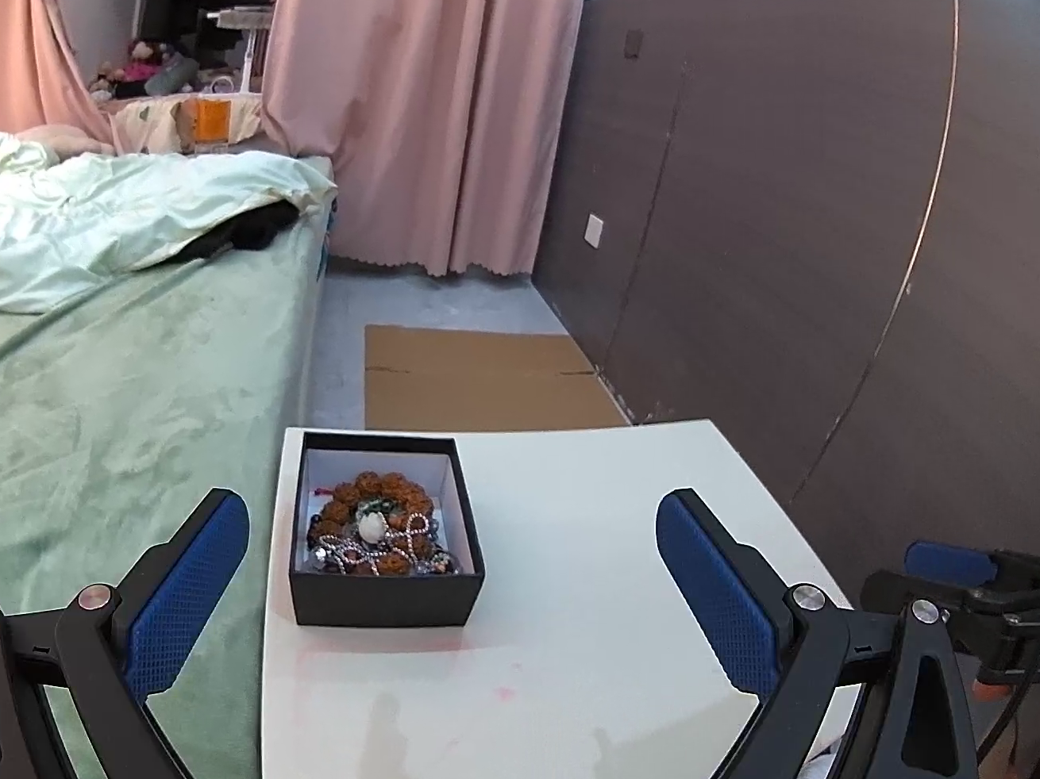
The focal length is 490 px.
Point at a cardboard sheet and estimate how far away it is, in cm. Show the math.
Pixel: (425, 379)
Edge pixels: (365, 377), (601, 384)
Apparent size = sqrt((601 - 365)**2 + (384 - 377)**2) = 236 px
Real size ~ 66.6 cm
Depth = focal length * real size / apparent size = 490 * 66.6 / 236 = 138.3 cm
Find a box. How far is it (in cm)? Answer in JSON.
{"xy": [350, 601], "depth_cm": 23.6}
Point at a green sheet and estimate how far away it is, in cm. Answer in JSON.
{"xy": [50, 486], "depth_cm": 27.6}
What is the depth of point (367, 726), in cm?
19.8
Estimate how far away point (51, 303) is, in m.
0.485
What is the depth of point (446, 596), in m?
0.243
